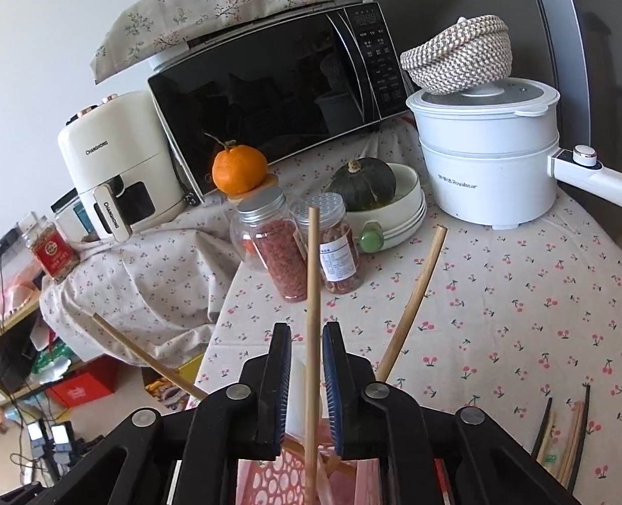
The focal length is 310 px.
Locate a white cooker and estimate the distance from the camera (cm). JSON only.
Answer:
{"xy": [487, 156], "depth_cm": 32.0}

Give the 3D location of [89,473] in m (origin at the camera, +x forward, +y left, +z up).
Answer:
(0.042, 0.049, -0.049)

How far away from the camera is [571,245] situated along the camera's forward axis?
30.5cm

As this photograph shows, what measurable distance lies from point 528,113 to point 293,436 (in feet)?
1.232

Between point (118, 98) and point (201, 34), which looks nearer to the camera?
point (201, 34)

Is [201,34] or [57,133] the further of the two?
[57,133]

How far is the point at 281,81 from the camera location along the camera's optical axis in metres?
0.476

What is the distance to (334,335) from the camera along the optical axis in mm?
110

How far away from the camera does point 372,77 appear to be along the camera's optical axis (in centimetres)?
50.6

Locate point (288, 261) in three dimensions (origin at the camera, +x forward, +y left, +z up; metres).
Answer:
(0.375, 0.027, -0.011)

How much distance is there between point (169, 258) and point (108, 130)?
0.283 meters

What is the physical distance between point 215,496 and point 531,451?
0.257 metres

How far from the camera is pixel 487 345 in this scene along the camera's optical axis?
0.868 feet

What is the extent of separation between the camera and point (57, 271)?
0.537m

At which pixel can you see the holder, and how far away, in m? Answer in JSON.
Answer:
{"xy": [296, 498], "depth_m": 0.168}

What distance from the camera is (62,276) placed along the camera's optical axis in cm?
54.6

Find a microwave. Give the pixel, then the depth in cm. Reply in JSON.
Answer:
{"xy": [276, 96], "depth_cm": 48.7}

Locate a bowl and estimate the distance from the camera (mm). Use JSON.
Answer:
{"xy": [409, 203], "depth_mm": 396}

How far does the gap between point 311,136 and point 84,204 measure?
0.503 meters

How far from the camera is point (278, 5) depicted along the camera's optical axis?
0.394 metres

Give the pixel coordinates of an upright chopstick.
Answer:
(312, 302)

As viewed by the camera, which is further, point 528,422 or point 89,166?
point 89,166
